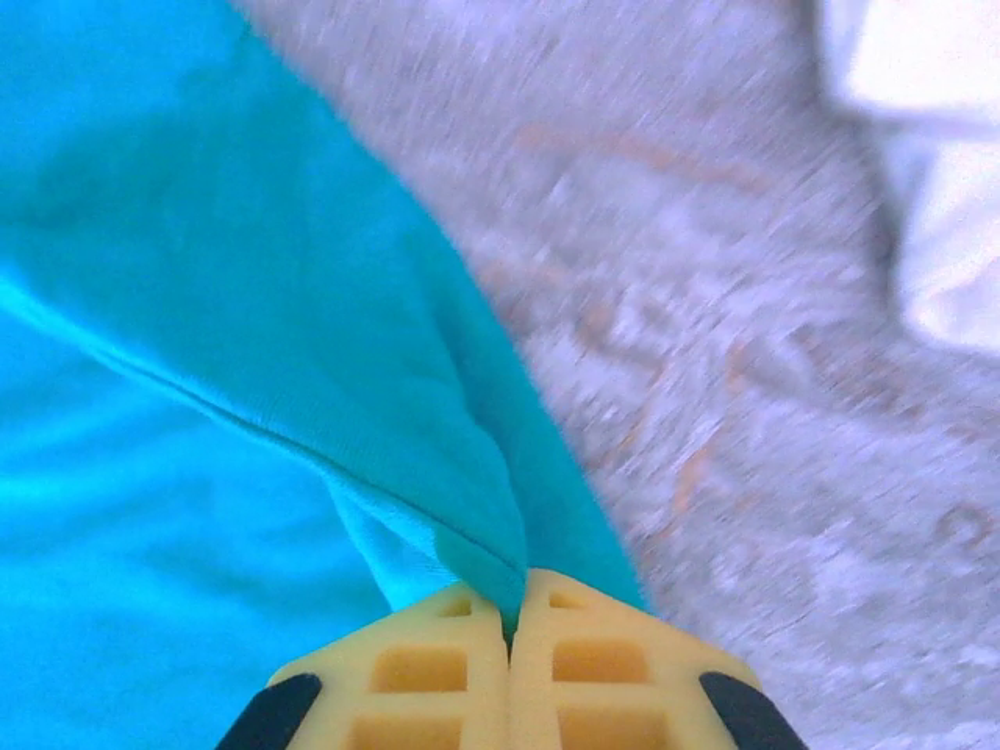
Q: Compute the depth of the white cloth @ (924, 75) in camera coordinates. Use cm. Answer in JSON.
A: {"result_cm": 13.2}
